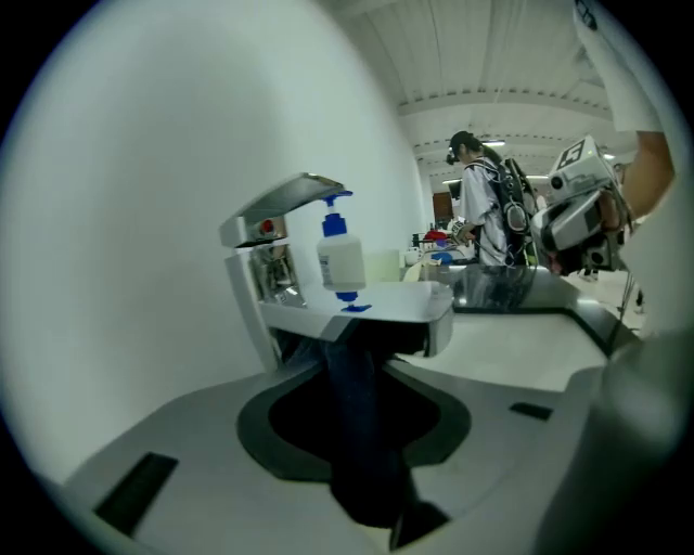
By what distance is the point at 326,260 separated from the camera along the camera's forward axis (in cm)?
17.7

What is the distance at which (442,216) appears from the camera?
154.80 inches

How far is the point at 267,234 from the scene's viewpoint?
0.343 feet

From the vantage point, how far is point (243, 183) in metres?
0.167

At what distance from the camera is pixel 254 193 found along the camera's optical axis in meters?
0.182

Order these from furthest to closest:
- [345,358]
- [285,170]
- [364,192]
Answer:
1. [364,192]
2. [285,170]
3. [345,358]

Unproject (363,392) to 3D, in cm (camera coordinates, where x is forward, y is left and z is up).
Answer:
(8.0, -0.9, -6.4)

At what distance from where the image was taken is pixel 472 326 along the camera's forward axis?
0.218 m

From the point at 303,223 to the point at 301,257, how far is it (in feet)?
0.189

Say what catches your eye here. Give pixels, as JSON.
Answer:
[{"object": "dark blue cloth", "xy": [351, 434]}, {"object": "person", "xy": [477, 206]}, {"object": "spout", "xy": [346, 296]}]

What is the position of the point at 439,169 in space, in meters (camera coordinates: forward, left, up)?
(3.522, -2.414, 2.903)

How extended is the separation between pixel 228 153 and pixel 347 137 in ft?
1.327

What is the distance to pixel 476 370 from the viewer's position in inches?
5.73

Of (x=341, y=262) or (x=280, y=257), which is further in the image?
(x=341, y=262)

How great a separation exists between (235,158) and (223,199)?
0.198 ft

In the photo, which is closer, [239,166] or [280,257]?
[280,257]

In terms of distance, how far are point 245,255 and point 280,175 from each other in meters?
0.191

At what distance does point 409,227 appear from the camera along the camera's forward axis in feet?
4.022
